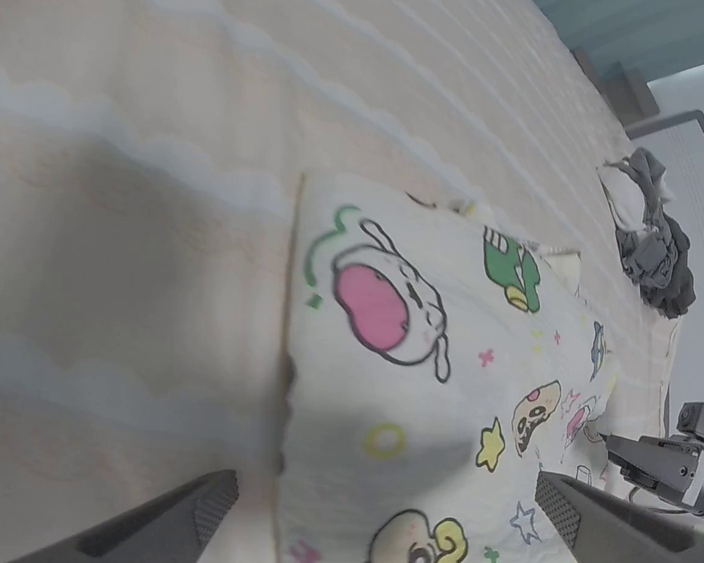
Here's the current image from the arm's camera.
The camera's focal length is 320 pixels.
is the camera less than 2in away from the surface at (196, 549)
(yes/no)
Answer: no
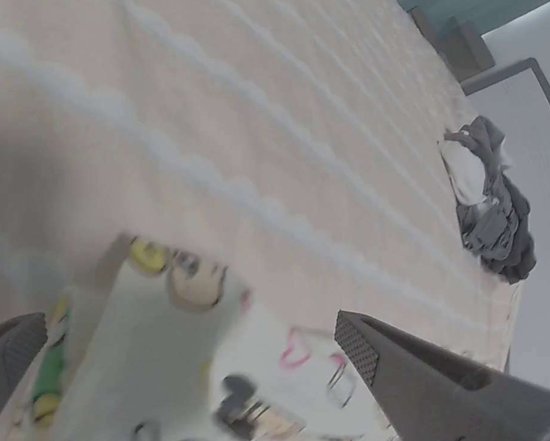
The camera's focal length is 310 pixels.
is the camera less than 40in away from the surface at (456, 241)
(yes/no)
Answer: yes
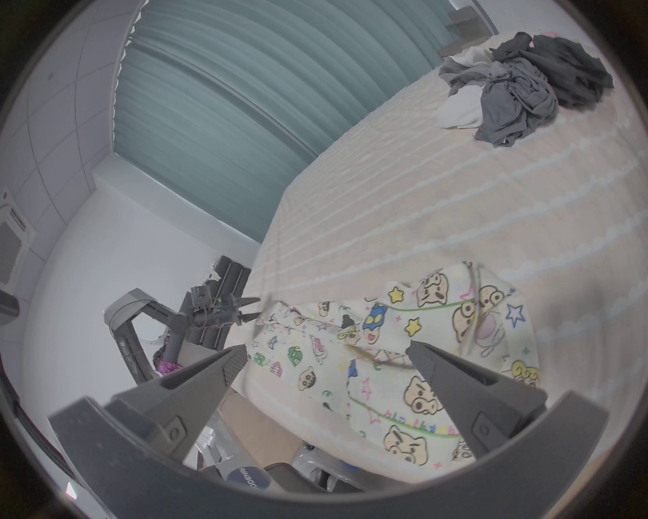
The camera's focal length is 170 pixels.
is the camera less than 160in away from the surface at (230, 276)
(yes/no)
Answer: yes
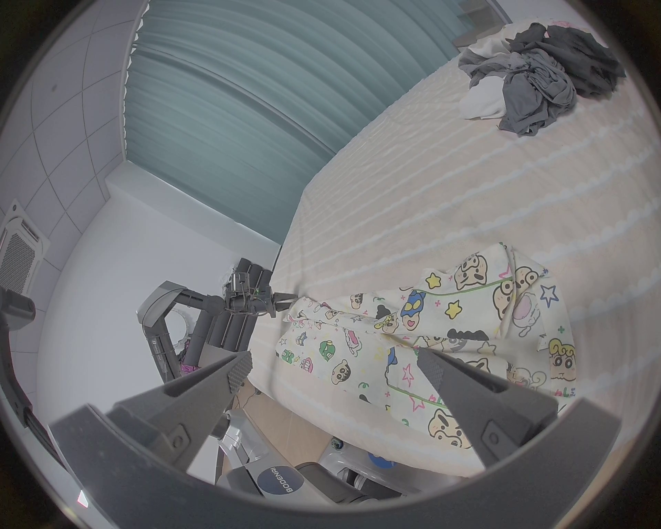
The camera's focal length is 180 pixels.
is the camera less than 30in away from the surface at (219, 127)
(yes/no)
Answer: no
